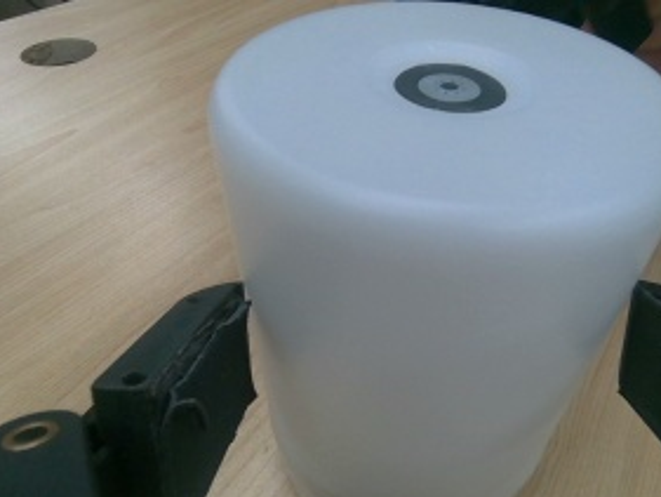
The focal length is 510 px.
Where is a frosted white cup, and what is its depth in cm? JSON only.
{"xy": [448, 229], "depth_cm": 5.7}
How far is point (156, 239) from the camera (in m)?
0.234
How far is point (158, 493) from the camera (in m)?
0.064
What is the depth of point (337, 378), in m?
0.085
